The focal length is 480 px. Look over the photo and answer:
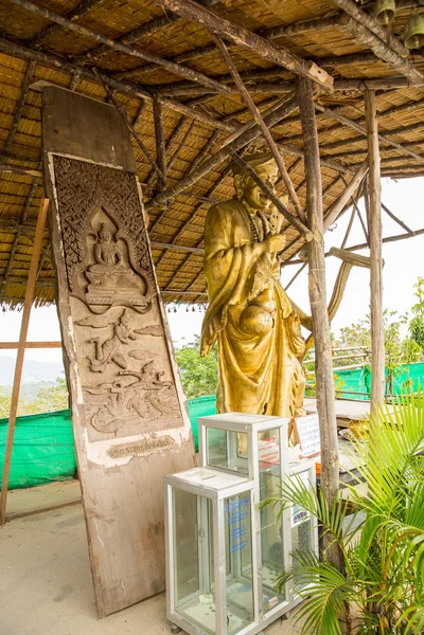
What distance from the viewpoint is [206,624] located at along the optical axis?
2.42m

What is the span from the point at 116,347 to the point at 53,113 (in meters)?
1.85

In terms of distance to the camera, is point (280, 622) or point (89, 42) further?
point (89, 42)

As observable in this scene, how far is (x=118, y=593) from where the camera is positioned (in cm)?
277

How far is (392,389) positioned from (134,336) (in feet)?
14.2

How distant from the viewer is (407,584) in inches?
80.0

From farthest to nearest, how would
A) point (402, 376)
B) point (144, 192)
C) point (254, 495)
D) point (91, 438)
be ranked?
point (402, 376) > point (144, 192) > point (91, 438) > point (254, 495)

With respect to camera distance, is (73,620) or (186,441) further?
(186,441)

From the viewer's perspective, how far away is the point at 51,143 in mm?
3496

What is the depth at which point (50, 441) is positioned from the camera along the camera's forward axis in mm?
5379

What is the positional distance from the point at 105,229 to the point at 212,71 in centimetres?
150

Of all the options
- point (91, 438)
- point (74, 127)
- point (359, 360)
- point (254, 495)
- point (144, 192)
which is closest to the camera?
point (254, 495)

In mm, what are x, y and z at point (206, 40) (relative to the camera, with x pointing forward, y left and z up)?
(3305, 40, 1923)

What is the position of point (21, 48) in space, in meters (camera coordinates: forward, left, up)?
(3.31, 1.32, 1.88)

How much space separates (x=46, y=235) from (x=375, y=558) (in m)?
5.76

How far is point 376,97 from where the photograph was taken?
3.99 metres

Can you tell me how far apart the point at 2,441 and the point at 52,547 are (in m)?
1.75

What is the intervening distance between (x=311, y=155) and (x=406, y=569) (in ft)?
8.33

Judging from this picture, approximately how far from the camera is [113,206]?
3.68 meters

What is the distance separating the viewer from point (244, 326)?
363 cm

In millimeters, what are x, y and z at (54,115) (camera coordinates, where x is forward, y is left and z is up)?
(3594, 1188, 1524)

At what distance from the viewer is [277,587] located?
2547 millimetres

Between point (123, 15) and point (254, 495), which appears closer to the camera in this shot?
point (254, 495)
